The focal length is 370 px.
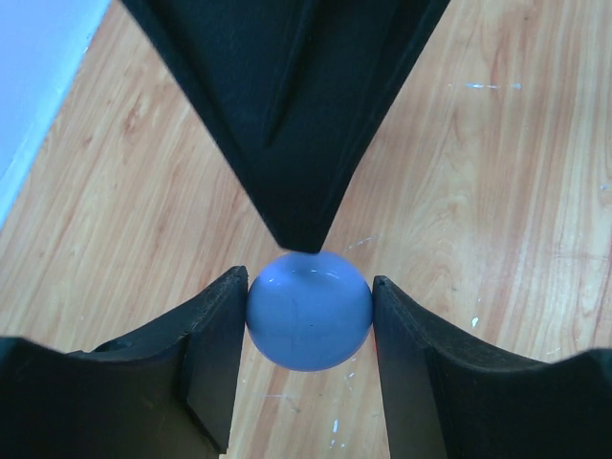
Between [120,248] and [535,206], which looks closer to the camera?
[535,206]

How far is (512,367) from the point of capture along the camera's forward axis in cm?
6.1

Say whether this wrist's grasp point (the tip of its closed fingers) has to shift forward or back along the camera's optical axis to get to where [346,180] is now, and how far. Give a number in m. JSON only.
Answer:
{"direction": "back", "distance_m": 0.054}

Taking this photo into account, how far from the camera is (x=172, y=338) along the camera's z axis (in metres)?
0.080

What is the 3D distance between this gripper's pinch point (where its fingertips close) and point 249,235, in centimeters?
20.3

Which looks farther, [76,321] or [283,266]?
[76,321]

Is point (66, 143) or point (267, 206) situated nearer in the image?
point (267, 206)

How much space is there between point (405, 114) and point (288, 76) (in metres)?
0.267

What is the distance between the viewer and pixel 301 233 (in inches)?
3.94

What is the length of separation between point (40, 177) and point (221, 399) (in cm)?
51.3

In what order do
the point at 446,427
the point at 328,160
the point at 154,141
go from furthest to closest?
the point at 154,141
the point at 328,160
the point at 446,427

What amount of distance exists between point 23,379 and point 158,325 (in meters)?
0.051

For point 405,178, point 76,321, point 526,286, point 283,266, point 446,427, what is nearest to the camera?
point 446,427

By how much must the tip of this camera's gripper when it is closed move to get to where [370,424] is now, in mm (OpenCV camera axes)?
(42, 117, 114)

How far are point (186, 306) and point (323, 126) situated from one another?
0.198 feet

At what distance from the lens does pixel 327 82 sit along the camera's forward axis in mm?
81

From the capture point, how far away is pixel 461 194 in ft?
0.939

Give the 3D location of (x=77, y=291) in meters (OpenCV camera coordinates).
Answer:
(-0.254, 0.063, 0.401)

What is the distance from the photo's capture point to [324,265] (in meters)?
0.136

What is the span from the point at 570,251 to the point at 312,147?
24.0 centimetres

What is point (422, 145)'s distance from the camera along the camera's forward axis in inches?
12.14

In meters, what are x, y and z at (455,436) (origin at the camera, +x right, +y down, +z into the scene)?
(0.025, 0.036, 0.065)

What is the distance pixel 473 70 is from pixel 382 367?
28.4 cm

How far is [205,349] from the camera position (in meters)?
0.089

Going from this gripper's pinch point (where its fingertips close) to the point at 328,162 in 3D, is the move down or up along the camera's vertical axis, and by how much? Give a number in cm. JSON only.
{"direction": "up", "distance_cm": 3.6}

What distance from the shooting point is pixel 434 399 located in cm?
7.1

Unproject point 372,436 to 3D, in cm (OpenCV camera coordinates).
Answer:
(4.3, 14.3, 26.1)
